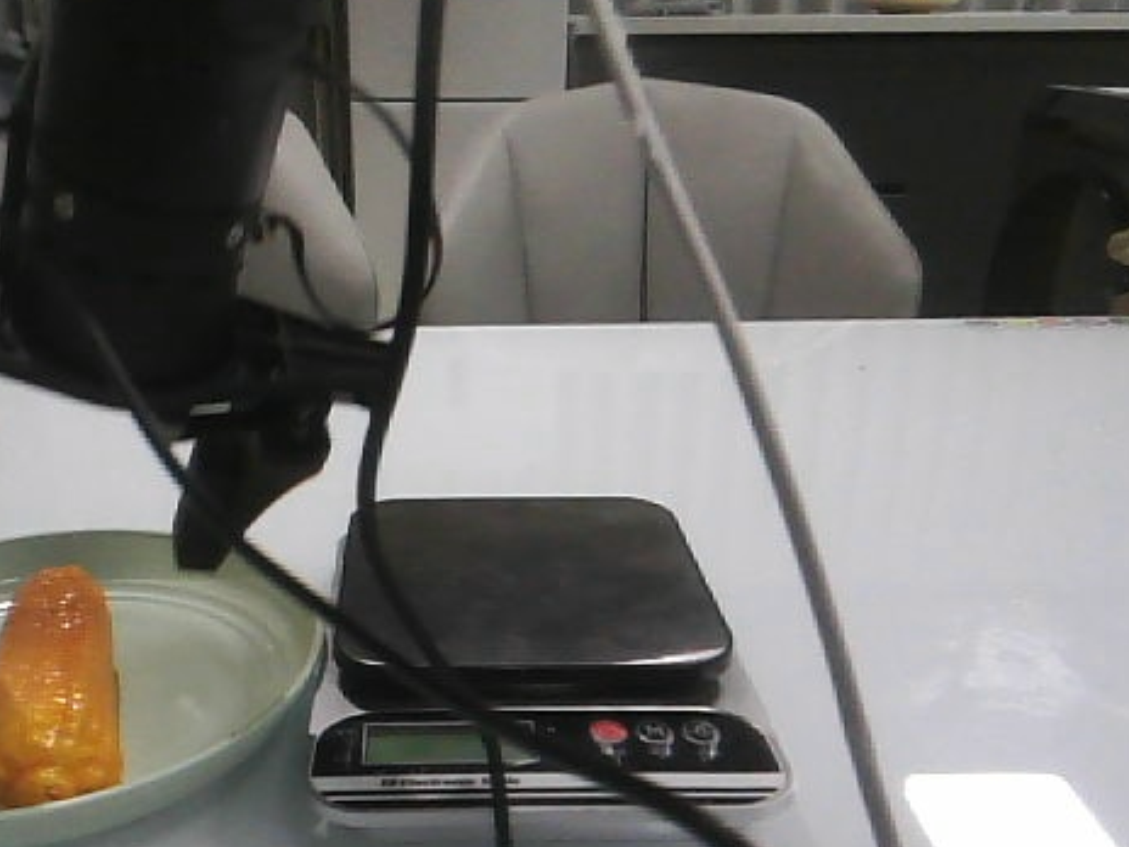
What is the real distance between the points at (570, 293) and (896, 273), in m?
0.31
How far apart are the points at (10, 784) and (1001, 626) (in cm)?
38.9
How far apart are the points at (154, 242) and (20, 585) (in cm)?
26.6
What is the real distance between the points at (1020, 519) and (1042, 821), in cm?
26.2
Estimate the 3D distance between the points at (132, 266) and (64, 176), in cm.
2.4
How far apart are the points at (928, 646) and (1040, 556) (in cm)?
11.7
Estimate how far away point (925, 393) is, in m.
0.80
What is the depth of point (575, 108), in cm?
25.4
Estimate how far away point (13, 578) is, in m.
0.50
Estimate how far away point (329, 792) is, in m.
0.35
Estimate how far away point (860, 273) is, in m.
1.11
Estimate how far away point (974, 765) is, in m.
0.41
